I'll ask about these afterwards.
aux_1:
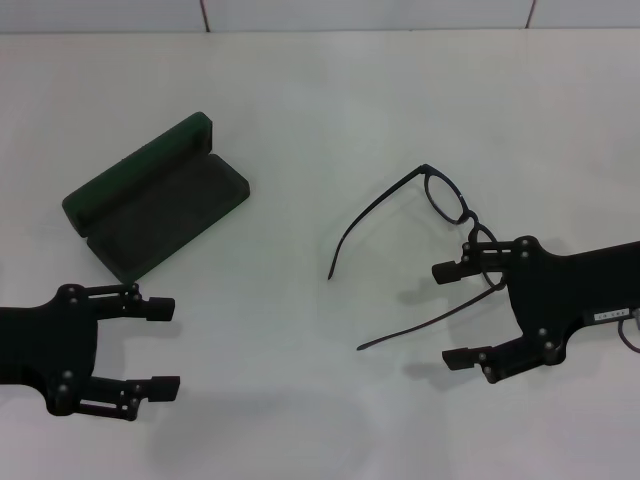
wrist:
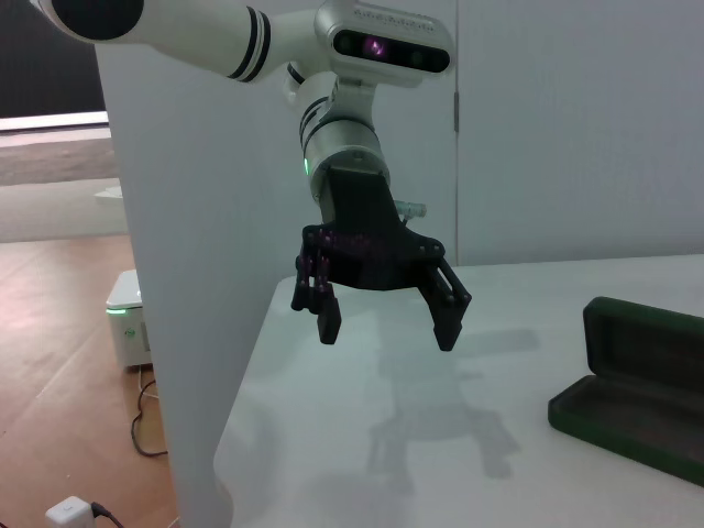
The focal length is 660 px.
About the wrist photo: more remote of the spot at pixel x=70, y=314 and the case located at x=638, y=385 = spot at pixel x=70, y=314
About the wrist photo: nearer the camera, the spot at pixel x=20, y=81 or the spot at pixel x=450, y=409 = spot at pixel x=450, y=409
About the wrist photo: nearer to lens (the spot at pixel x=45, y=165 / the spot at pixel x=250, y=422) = spot at pixel x=250, y=422
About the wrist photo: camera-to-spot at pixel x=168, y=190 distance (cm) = 74
